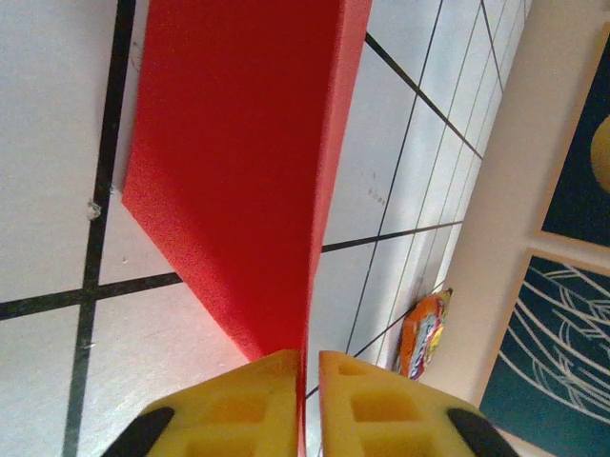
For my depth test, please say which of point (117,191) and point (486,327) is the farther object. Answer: point (486,327)
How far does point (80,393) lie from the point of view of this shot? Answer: 96 mm
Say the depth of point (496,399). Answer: 650 mm
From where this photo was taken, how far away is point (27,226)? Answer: 74 mm
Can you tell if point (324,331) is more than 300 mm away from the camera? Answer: no
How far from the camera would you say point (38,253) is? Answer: 78 mm
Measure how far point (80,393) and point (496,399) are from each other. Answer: 725 mm
